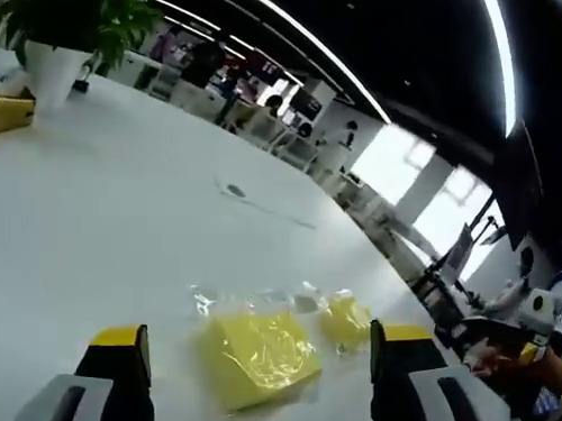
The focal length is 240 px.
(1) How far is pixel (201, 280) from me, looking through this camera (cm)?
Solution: approximately 23.4 cm
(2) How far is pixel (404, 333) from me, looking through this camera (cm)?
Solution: approximately 7.6 cm
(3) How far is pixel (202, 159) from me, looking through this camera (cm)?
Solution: approximately 52.1 cm
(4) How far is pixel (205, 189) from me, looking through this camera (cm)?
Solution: approximately 41.3 cm
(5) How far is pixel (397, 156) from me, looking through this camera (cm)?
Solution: approximately 514.8 cm
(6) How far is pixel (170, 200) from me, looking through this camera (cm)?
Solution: approximately 31.3 cm
